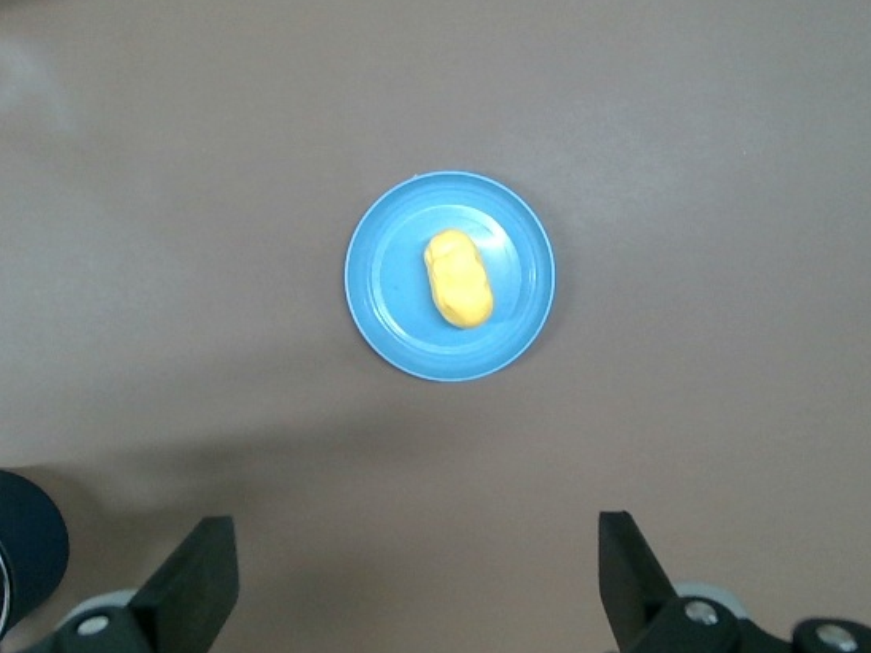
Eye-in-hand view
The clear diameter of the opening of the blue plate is 181 mm.
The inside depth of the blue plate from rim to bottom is 13 mm.
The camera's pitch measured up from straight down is 8°.
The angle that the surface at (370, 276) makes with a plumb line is 70°.
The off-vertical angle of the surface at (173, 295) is 90°.
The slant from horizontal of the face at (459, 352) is 16°.
